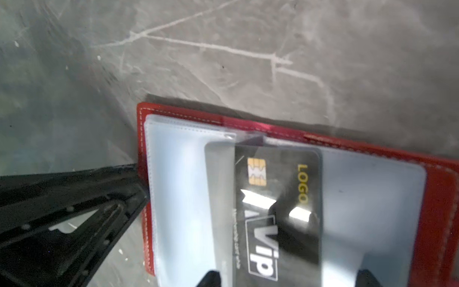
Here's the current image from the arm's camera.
Please give distance of the table @ (298, 20) from the black card @ (279, 233). I need it in mm. Roughly is fine. Return JSON.

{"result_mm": 82}

Is the camera more than 40mm away from the table @ (298, 20)? Return JSON.

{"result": true}

Which one is farther, camera-wise: the black card @ (279, 233) or the spot at pixel (179, 243)? Return JSON.

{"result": "spot at pixel (179, 243)"}

Need depth of the spot at pixel (435, 15) from the camera. I need it in mm. Roughly is fine. Return JSON.

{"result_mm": 68}

Looking at this photo, what's the depth of the spot at pixel (15, 10)? I need it in mm. Roughly is fine. Return JSON.

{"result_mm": 227}

which is nearer, the spot at pixel (192, 135) or the spot at pixel (266, 11)
Return JSON.

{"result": "spot at pixel (266, 11)"}

What's the z-distance of the spot at pixel (287, 166) from the camera? I need it in mm. Roughly is fine. Return JSON.

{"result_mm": 100}

